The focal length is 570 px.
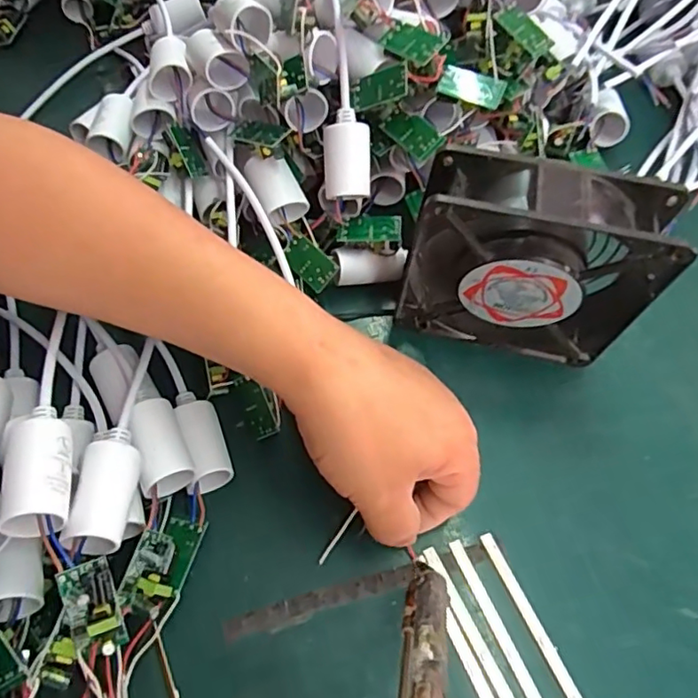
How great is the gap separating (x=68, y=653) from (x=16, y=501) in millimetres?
72

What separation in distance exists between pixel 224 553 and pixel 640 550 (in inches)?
8.42

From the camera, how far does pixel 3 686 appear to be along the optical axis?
0.767 ft

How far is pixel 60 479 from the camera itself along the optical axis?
0.758ft

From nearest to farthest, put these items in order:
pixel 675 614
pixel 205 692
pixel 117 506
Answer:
1. pixel 117 506
2. pixel 205 692
3. pixel 675 614

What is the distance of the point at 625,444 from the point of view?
0.346m

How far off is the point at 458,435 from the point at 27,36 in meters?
0.541

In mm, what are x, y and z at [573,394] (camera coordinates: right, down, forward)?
(130, 25, 358)

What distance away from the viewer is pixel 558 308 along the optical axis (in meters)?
0.319

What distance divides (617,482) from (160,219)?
27.7 cm

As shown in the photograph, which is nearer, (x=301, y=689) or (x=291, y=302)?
(x=291, y=302)

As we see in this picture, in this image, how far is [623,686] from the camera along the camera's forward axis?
290 millimetres

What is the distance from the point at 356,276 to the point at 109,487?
19.7 centimetres

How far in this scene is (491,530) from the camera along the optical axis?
31.7cm

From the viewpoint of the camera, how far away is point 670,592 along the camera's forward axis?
31.2cm

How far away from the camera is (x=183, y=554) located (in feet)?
0.928

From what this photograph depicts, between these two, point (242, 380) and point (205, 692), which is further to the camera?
point (242, 380)

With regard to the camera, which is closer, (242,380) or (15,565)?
(15,565)

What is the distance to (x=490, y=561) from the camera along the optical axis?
0.311 metres

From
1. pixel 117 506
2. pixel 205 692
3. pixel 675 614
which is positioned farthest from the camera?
pixel 675 614

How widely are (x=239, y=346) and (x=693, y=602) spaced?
257 mm

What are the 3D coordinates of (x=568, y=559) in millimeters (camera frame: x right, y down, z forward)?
(110, 106, 315)

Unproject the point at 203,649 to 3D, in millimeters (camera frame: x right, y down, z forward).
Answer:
(-71, 143, 279)
